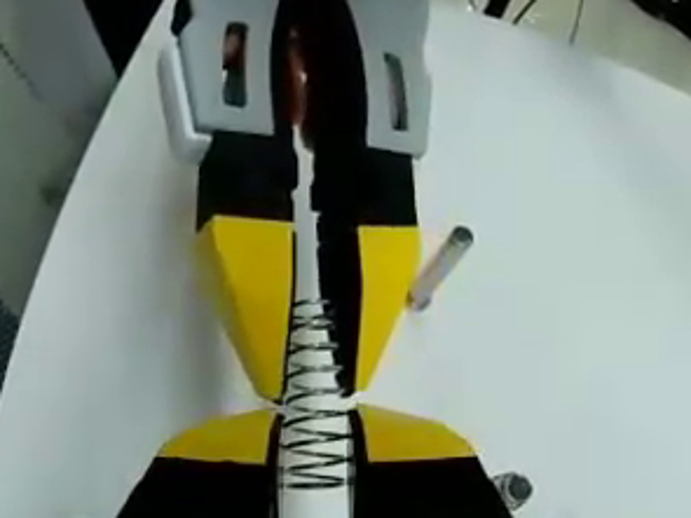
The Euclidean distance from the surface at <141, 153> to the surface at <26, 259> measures 93 millimetres.
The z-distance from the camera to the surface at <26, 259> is 231 millimetres.
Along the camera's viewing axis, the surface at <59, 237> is 225 millimetres out.
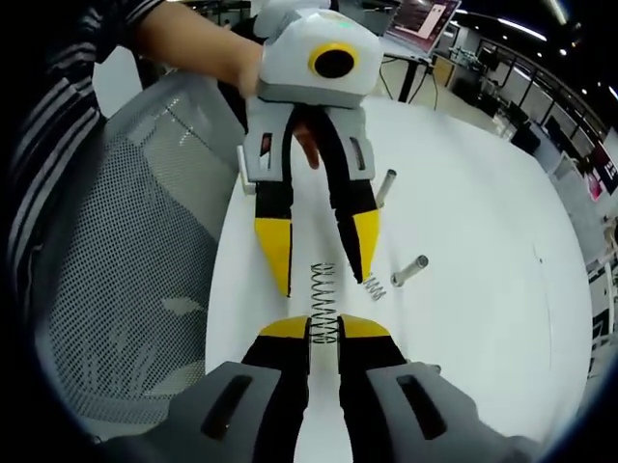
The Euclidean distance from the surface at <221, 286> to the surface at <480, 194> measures 447 millimetres.
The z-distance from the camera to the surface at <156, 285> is 163 millimetres.
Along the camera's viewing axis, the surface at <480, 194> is 299 millimetres out.
